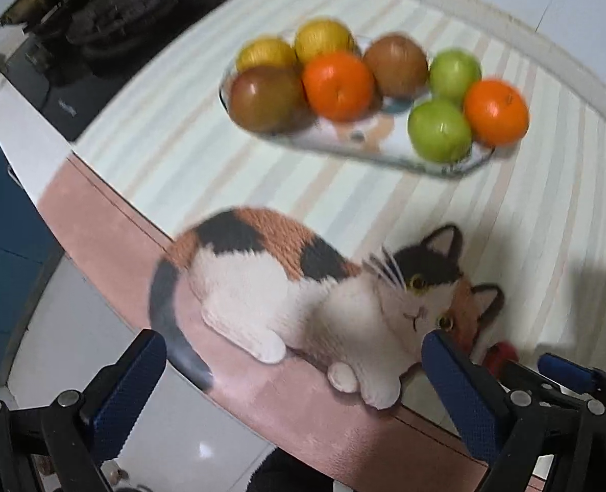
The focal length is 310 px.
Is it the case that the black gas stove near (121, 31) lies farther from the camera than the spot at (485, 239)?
Yes.

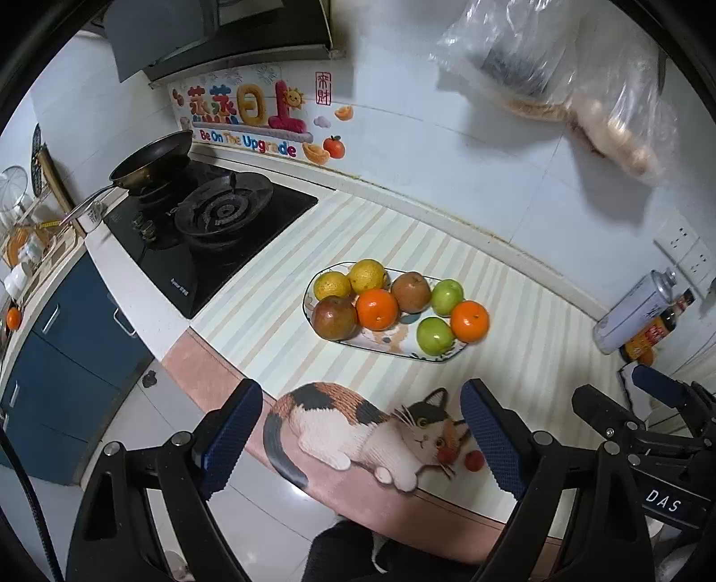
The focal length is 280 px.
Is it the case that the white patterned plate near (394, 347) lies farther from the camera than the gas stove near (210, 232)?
No.

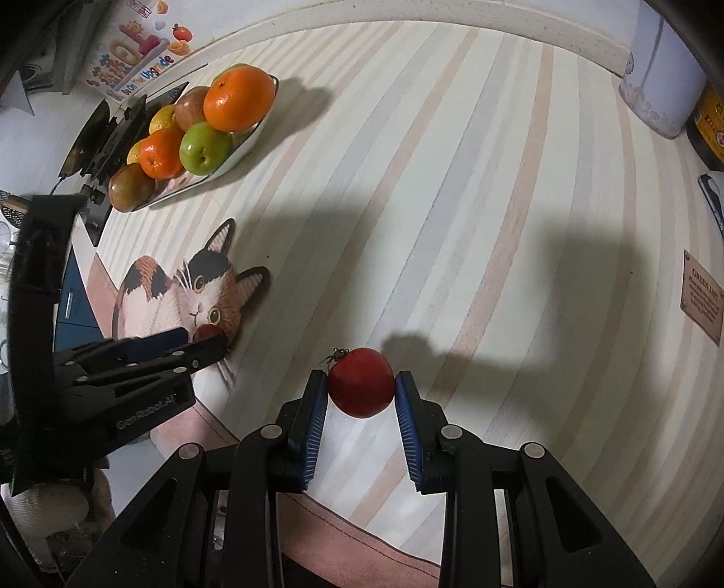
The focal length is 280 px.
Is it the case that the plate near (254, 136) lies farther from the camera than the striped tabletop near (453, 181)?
Yes.

